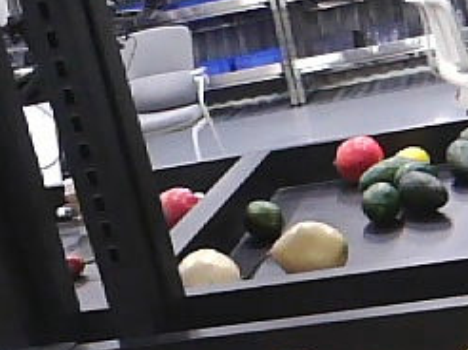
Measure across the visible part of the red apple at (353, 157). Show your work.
Actual size ≈ 7.9 cm
Edges: (339, 171), (374, 139)
Size in pixels = √((374 − 339)² + (171 − 139)²) = 47 px
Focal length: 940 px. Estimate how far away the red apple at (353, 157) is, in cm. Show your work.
Distance from the camera = focal length × actual size / size in pixels = 940 × 7.9 / 47 = 158.0 cm
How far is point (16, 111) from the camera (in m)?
0.905
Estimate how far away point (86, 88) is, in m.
0.825
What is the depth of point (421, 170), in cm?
138.3
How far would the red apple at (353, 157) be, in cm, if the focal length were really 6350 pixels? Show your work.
Distance from the camera = focal length × actual size / size in pixels = 6350 × 7.9 / 47 = 1067.3 cm
